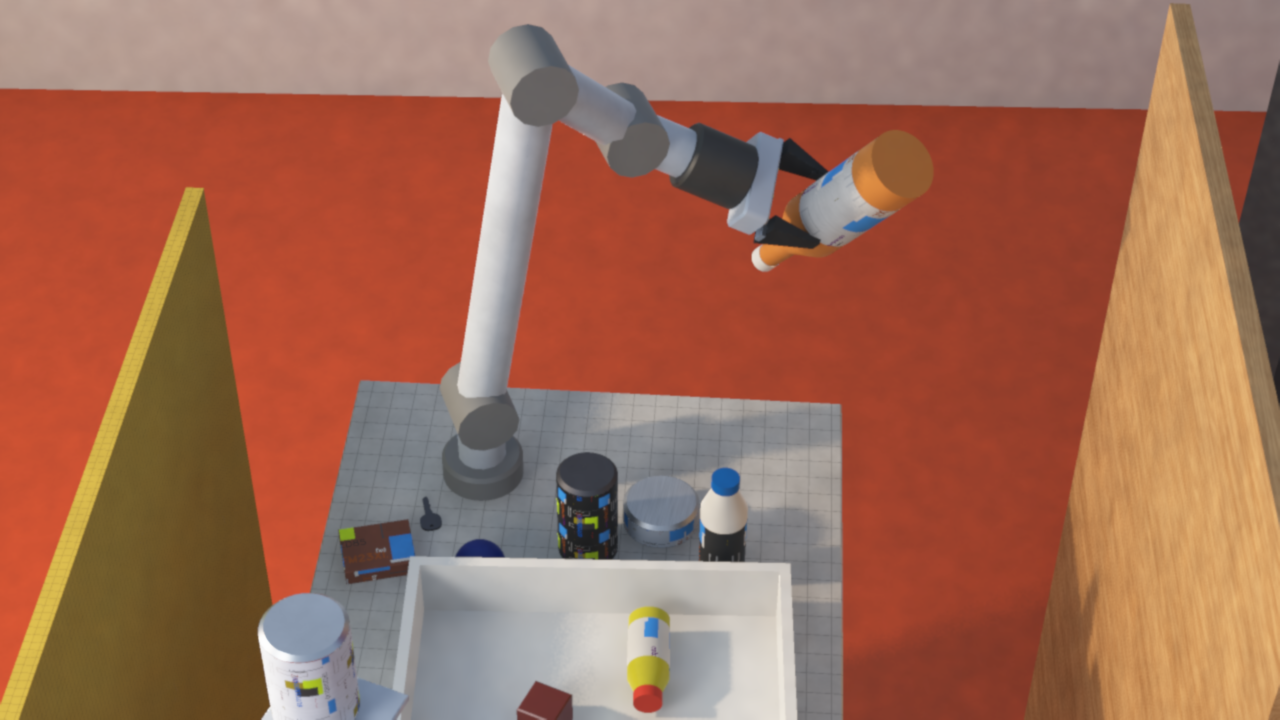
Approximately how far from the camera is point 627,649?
2234 millimetres

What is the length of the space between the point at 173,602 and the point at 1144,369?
3.516ft

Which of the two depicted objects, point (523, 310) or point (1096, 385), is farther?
point (523, 310)

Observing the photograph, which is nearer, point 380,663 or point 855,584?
point 380,663

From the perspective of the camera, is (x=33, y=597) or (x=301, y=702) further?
(x=33, y=597)

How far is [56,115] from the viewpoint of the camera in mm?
4555

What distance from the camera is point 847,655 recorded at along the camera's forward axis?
3.485 meters

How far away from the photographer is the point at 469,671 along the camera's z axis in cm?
224.2

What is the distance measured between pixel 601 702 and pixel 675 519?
243 millimetres

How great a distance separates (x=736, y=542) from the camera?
2.287 m

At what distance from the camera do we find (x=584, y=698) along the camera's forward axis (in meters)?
2.217

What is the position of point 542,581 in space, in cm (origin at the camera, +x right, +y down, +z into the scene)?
(-10.3, 23.4, 226.9)

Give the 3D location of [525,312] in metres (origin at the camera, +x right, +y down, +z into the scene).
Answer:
(-0.218, -0.091, 4.100)

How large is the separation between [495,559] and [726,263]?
201.5cm

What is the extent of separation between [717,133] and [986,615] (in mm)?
1499

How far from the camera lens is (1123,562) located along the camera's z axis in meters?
2.262

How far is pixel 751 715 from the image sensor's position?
2.202 m
